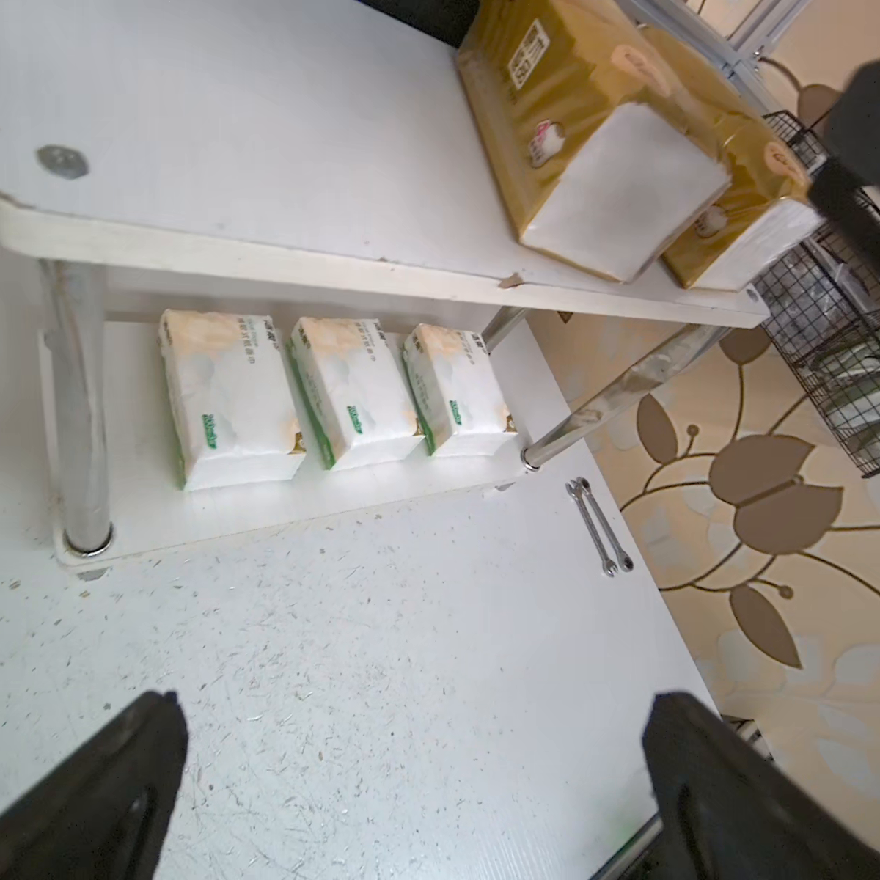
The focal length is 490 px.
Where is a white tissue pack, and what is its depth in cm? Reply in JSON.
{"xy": [226, 374], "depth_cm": 38.8}
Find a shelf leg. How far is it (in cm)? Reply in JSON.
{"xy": [686, 346], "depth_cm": 44.5}
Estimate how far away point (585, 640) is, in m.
0.604
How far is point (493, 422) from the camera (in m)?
0.518
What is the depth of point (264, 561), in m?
0.461
